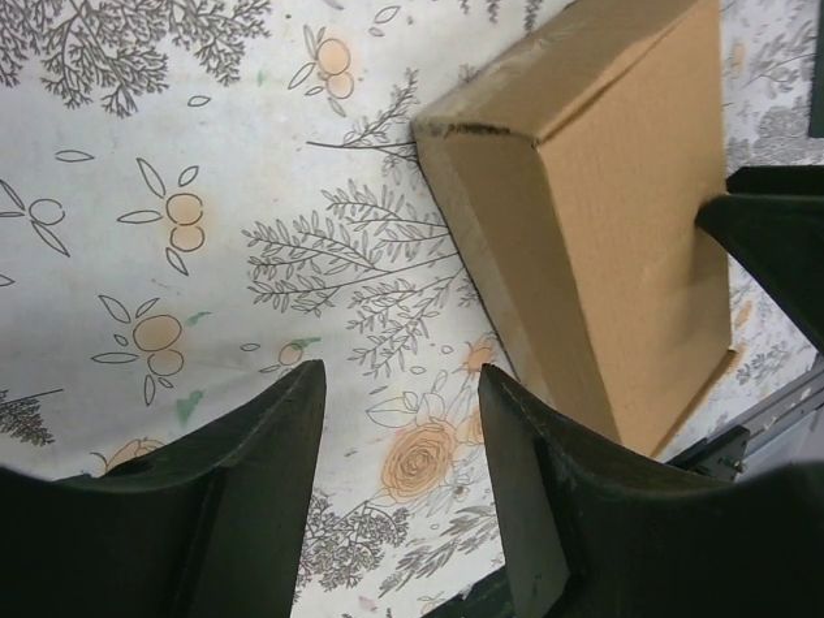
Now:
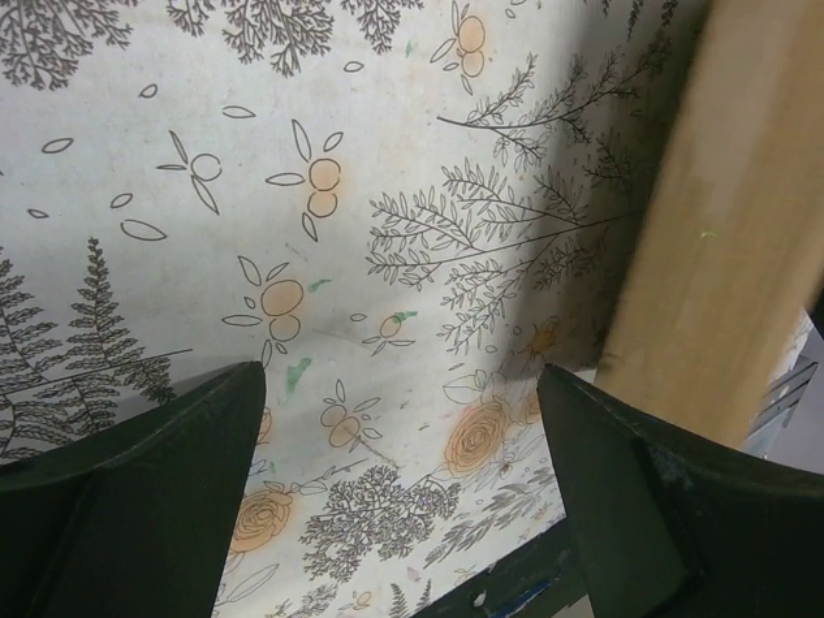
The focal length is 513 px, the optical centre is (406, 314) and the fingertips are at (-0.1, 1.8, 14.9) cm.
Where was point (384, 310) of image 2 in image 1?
[279, 338]
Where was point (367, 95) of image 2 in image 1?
[220, 127]
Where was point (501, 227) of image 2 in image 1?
[406, 245]
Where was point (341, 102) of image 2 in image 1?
[191, 136]
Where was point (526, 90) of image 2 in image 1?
[410, 106]
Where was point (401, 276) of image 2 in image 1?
[294, 303]
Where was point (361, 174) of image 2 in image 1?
[227, 206]
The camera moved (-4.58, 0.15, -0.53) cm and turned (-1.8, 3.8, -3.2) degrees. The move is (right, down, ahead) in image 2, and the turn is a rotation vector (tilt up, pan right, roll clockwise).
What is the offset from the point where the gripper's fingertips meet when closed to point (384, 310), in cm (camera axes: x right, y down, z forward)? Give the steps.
Same point in image 1: (279, 338)
Lens distortion: small
With the camera's turn undone = (279, 338) rotated by (1.8, -3.8, 3.2) degrees = (242, 314)
Disparity in x = 242 − 384 = -142 px
Pixels from centre = 242 − 406 = -164 px
Depth = (focal length × move right − pixels from centre × move ahead) / disparity = (513 × (-4.58) − (-164) × (-0.53)) / (-142) = (-2349.54 − 86.92) / (-142) = -2436.46 / (-142) = 17.2 cm
Right of the camera = (x − centre x) × depth / focal length = (384 − 406) × 17.2 / 513 = -0.7 cm
Down from the camera = (y − centre y) × depth / focal length = (310 − 314) × 17.2 / 513 = -0.1 cm
Offset = (right, down, depth) − fingertips = (-0.7, -0.1, 17.2) − (-0.1, 1.8, 14.9) = (-0.6, -1.9, 2.3) cm
Would the fingertips close on that exact spot? no
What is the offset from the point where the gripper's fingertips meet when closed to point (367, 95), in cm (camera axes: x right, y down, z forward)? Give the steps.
Same point in image 1: (220, 127)
Lens distortion: small
With the camera's turn undone = (220, 127) rotated by (1.8, -3.8, 3.2) degrees = (190, 92)
Disparity in x = 190 − 367 = -177 px
Pixels from centre = 190 − 406 = -216 px
Depth = (focal length × move right − pixels from centre × move ahead) / disparity = (513 × (-4.58) − (-216) × (-0.53)) / (-177) = (-2349.54 − 114.48) / (-177) = -2464.02 / (-177) = 13.9 cm
Right of the camera = (x − centre x) × depth / focal length = (367 − 406) × 13.9 / 513 = -1.1 cm
Down from the camera = (y − centre y) × depth / focal length = (95 − 314) × 13.9 / 513 = -5.9 cm
Offset = (right, down, depth) − fingertips = (-1.1, -5.9, 13.9) − (-0.1, 1.8, 14.9) = (-1.0, -7.7, -1.0) cm
Would the fingertips close on that exact spot? no
